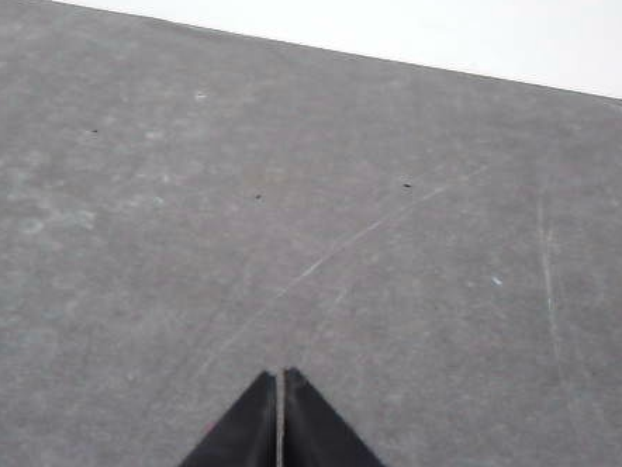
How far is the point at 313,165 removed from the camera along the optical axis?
46.3cm

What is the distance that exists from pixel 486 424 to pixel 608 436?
5.6cm

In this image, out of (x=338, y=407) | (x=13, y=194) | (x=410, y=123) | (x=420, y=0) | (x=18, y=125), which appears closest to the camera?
(x=338, y=407)

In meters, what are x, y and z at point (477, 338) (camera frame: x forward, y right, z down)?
(0.331, 0.085, 0.054)

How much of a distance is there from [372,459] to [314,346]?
0.712 feet

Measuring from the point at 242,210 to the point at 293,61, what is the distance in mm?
302

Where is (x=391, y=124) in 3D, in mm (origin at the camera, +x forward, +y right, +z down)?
(554, 70, -94)

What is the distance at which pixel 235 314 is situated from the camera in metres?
0.312

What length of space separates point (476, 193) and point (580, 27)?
1.067 feet

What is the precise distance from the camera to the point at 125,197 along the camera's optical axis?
0.383 m

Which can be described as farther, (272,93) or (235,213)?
(272,93)

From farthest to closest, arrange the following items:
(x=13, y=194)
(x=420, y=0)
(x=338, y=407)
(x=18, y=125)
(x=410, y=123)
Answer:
(x=420, y=0) → (x=410, y=123) → (x=18, y=125) → (x=13, y=194) → (x=338, y=407)

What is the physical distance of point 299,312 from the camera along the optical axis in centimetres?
32.2

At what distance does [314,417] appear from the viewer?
10.3cm

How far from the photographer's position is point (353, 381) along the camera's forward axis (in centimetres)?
28.8

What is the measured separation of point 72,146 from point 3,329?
18.1cm

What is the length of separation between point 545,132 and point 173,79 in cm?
33.9

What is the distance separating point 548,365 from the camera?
12.72 inches

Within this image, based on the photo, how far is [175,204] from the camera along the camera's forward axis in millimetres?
386

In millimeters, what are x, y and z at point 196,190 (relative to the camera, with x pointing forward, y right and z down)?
(405, -74, -28)

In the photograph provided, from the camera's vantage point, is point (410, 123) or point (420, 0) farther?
point (420, 0)

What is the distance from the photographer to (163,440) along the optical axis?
243 millimetres

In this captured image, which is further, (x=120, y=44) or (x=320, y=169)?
(x=120, y=44)
